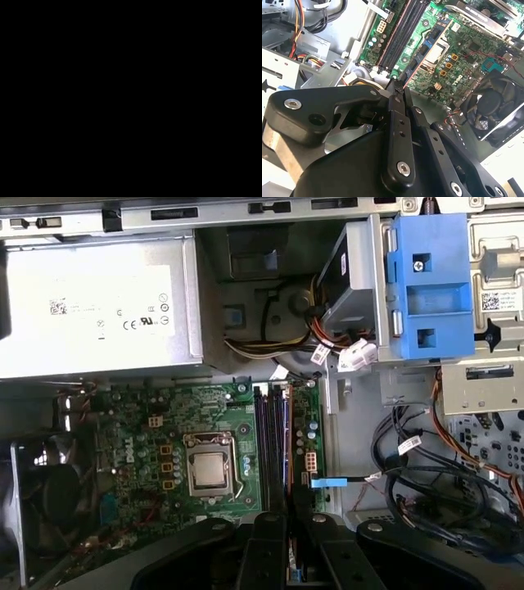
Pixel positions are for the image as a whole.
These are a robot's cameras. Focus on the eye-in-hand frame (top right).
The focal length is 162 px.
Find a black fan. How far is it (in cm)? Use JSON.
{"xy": [495, 106], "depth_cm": 24.4}
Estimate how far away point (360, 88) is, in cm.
10.7
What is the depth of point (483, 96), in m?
0.276
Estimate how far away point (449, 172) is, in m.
0.070
